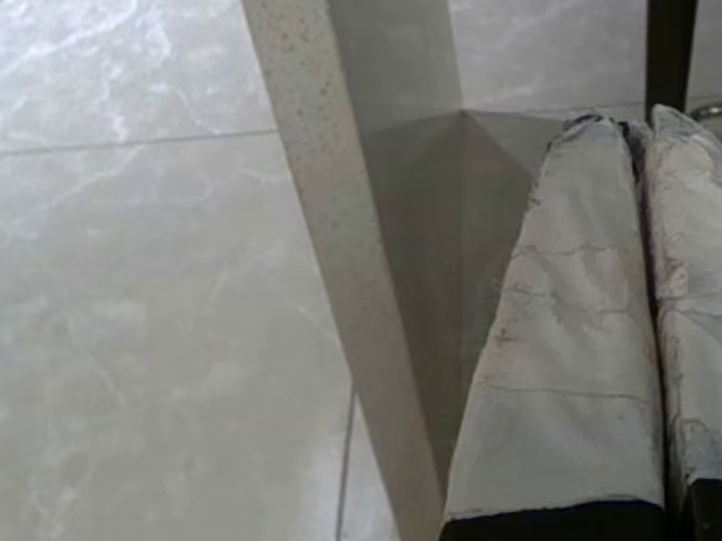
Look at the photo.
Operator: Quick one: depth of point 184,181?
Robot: Approximately 129 cm.
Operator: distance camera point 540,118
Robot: Approximately 126 cm.
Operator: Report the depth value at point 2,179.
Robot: Approximately 134 cm.
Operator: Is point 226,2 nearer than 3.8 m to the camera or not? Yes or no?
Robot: Yes.
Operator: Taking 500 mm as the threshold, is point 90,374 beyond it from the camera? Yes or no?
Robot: Yes.
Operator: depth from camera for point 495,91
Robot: Approximately 131 cm.
